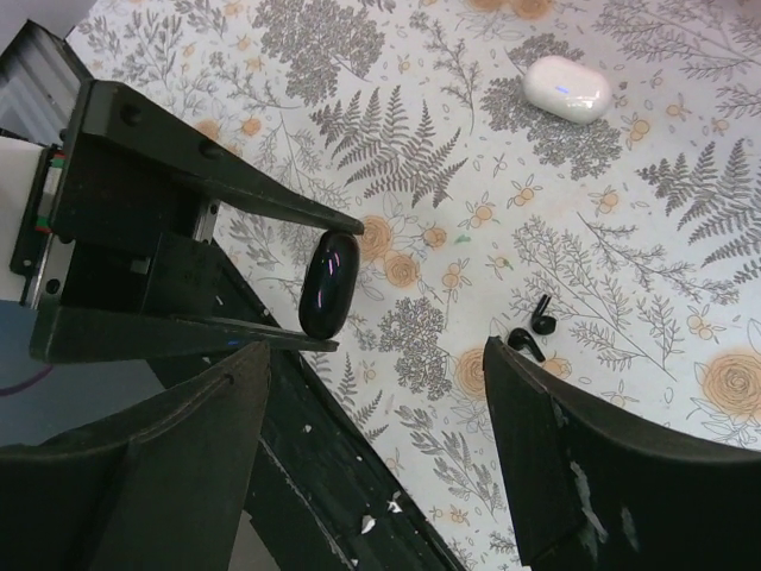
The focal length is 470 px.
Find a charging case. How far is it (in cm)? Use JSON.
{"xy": [564, 88], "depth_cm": 34.8}
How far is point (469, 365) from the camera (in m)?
0.37
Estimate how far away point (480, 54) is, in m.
0.40
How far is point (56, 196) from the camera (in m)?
0.17
